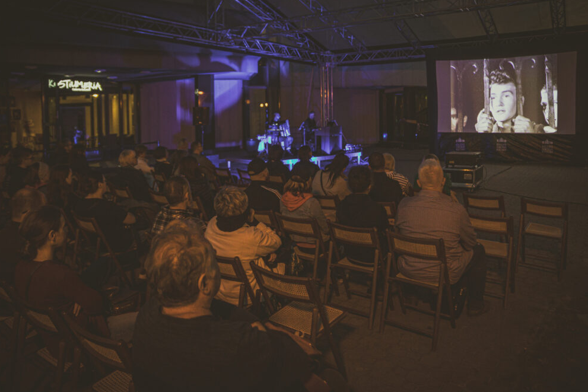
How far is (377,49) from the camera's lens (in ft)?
52.6

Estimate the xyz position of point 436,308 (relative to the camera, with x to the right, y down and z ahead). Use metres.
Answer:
(1.00, 0.79, 3.20)

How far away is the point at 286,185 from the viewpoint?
429cm

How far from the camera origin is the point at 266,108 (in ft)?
67.9

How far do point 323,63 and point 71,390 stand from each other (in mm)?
16194

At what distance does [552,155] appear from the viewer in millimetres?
13916

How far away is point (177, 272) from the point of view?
1.50 metres

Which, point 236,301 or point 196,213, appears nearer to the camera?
point 236,301

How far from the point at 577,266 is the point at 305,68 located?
16.5m

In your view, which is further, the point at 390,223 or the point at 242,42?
the point at 242,42

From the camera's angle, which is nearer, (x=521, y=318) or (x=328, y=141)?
(x=521, y=318)

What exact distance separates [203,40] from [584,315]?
1193 centimetres

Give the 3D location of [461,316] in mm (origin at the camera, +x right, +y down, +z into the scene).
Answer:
(1347, 966, 3649)

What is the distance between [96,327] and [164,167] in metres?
4.87

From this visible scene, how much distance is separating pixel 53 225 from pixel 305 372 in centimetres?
172

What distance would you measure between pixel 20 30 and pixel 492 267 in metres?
12.7

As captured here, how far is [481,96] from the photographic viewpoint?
1426 cm

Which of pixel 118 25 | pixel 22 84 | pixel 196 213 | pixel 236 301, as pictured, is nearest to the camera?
pixel 236 301

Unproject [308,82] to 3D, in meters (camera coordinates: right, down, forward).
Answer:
(0.62, -4.94, 19.81)

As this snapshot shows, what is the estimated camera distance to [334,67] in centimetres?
1948

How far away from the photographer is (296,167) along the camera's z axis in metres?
6.74

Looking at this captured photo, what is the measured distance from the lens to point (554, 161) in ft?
45.6

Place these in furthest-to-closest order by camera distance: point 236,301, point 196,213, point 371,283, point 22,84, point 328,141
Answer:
point 22,84 > point 328,141 > point 196,213 > point 371,283 > point 236,301
